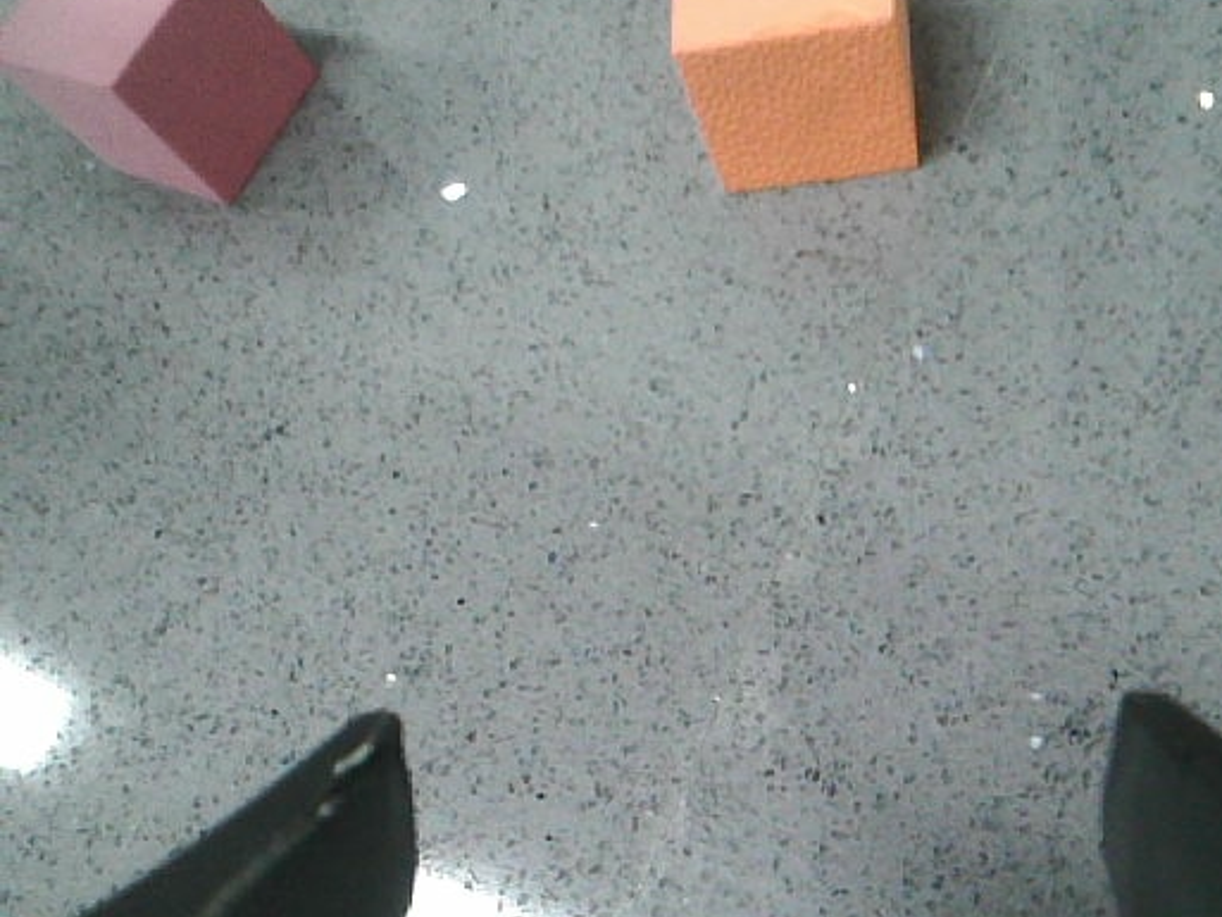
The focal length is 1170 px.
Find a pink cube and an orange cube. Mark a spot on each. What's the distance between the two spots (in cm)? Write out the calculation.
Pink cube: at (139, 39), depth ≈ 35.8 cm
Orange cube: at (792, 27), depth ≈ 30.6 cm
Difference across the image ≈ 19.6 cm
Depth difference = 35.8 − 30.6 = 5.2 cm
Distance = √(difference across the image² + depth difference²) = √(19.6² + 5.2²) = 20.3 cm
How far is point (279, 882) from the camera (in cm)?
8.6
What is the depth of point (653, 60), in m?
0.392
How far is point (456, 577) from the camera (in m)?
0.330
